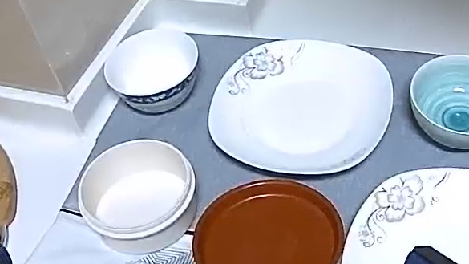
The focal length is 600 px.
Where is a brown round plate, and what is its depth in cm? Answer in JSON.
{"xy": [266, 241], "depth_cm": 57.1}
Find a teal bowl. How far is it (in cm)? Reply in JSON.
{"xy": [462, 100], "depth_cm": 64.1}
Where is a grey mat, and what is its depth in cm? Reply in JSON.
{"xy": [399, 150], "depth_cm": 62.6}
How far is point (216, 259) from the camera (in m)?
0.563
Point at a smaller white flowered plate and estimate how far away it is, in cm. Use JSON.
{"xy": [299, 104], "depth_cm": 69.1}
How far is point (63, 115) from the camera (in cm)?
71.8
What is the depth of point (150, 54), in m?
0.728
